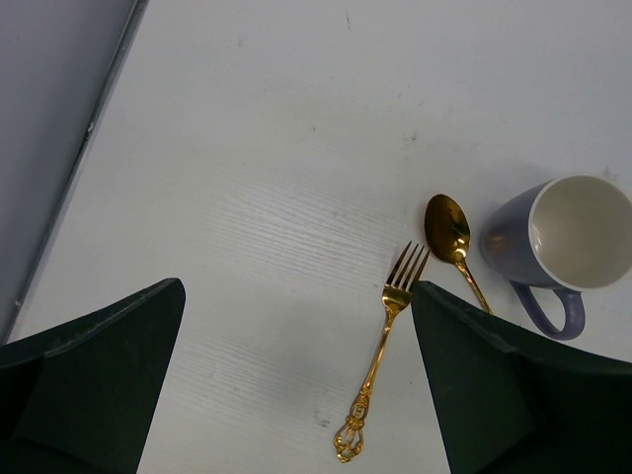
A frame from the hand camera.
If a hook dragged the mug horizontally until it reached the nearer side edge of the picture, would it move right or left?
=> right
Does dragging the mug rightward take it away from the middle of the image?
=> yes
